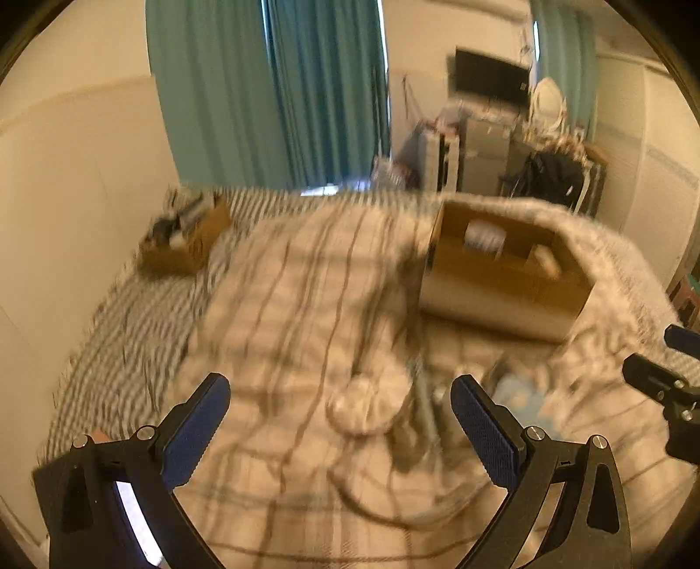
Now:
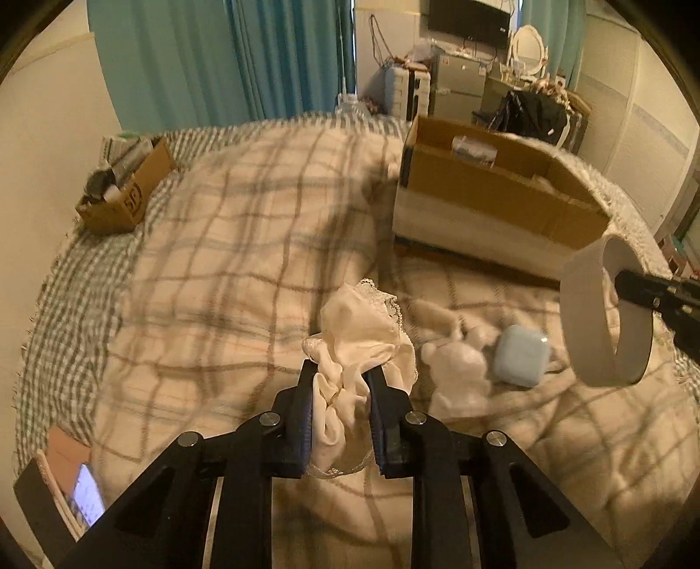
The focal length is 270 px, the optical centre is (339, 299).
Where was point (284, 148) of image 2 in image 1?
[334, 226]
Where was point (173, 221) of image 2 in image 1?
[241, 279]
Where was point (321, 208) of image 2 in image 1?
[365, 280]
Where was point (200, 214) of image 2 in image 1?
[265, 277]
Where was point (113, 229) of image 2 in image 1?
[173, 269]
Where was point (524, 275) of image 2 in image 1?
[522, 334]
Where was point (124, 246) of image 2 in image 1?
[185, 287]
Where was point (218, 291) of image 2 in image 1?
[285, 339]
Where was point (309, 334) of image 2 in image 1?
[352, 376]
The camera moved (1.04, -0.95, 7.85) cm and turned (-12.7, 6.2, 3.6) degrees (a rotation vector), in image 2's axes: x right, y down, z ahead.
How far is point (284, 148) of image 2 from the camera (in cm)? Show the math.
In image 1: (334, 226)
Lens distortion: too large to triangulate
Depth by eye ≈ 33.1 cm
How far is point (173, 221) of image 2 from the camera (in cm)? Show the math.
In image 1: (241, 279)
Lens distortion: too large to triangulate
Depth by eye ≈ 28.1 cm
